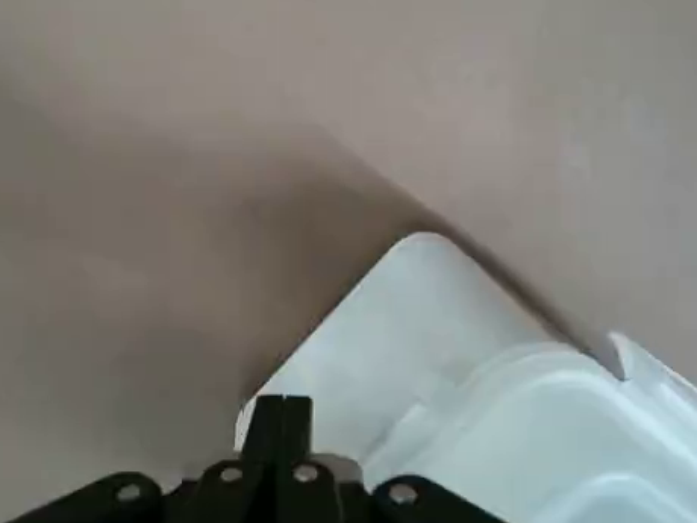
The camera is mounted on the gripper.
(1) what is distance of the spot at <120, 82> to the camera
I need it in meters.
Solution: 0.204
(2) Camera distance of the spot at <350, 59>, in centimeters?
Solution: 21.6
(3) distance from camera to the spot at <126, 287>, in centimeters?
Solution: 23.8
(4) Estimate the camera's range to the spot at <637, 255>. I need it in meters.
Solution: 0.277
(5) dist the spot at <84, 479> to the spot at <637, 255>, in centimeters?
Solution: 27.9
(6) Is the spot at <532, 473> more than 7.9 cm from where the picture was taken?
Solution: yes
